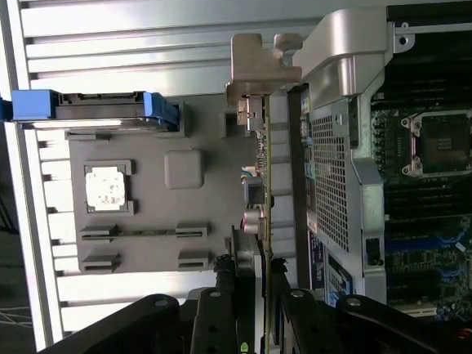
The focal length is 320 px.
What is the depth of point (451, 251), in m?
0.386
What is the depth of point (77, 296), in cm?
40.4
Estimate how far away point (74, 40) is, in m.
0.374
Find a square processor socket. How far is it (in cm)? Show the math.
Position in the image: (445, 138)
Edge pixels: (442, 112), (442, 176)
Size in the image = 176 - 112 = 64 px
Actual size ≈ 7.4 cm
Distance from the camera = focal length * actual size / size in the image = 320 * 7.4 / 64 = 37.0 cm
